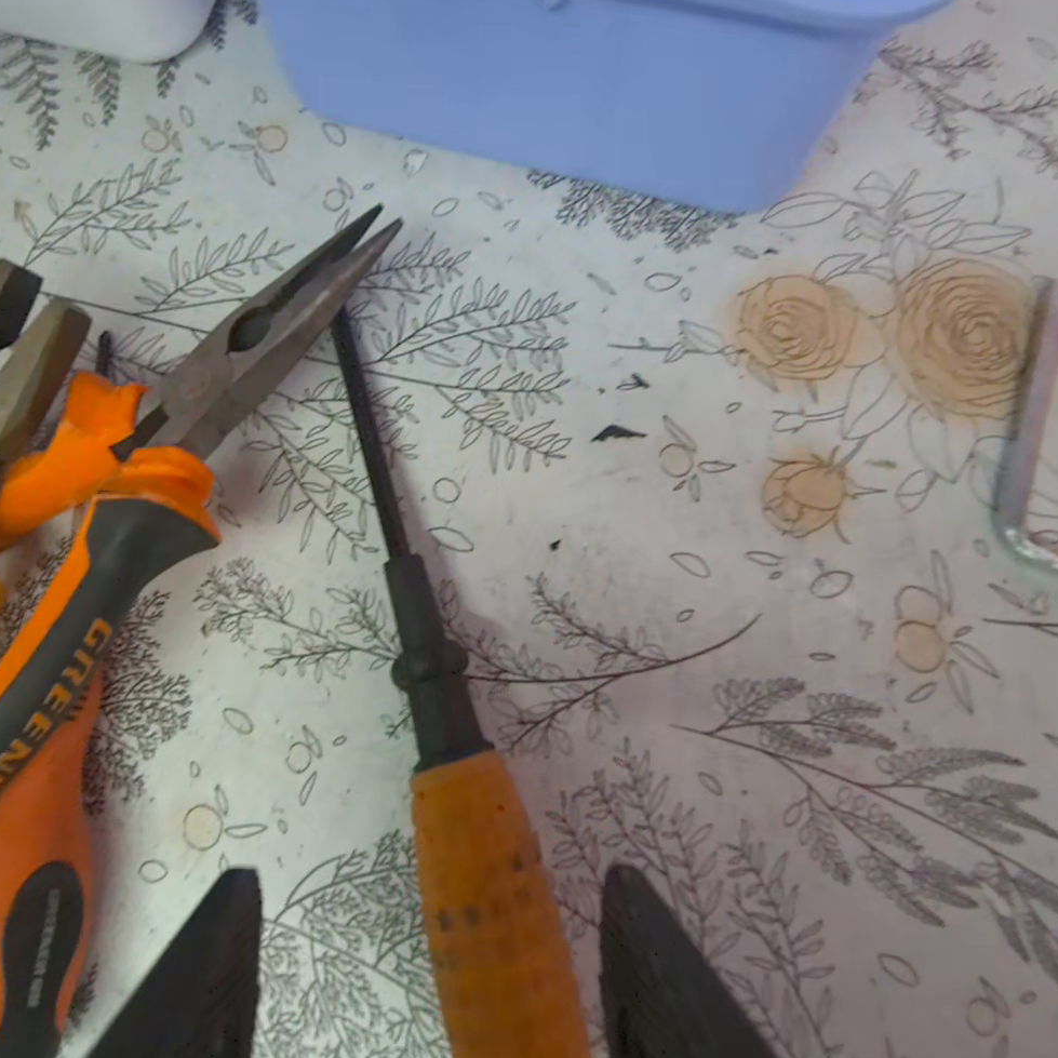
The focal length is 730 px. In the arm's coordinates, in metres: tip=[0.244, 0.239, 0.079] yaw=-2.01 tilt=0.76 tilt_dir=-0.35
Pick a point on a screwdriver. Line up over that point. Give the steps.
Screwdriver: at (489, 909)
Spot straight below the gripper: (441, 853)
Offset right in the picture ~ 0.008 m
Offset up in the picture ~ -0.008 m
Picture right, in the arm's axes = (cos(yaw), sin(yaw)) = (cos(-2.01), sin(-2.01)) = (-0.425, -0.905)
Picture up, in the arm's axes = (-sin(yaw), cos(yaw)) = (0.905, -0.425)
Move = offset right * picture right + offset up * picture up = 0.008 * (-0.425, -0.905) + (-0.008) * (0.905, -0.425) = (-0.011, -0.004) m
New position = tip + move = (0.244, 0.239) + (-0.011, -0.004) = (0.233, 0.235) m
Distance to move = sqrt((-0.011)**2 + (-0.004)**2) = 0.012 m
Already lined up (within 0.02 m)? 0.012 < 0.02, so yes
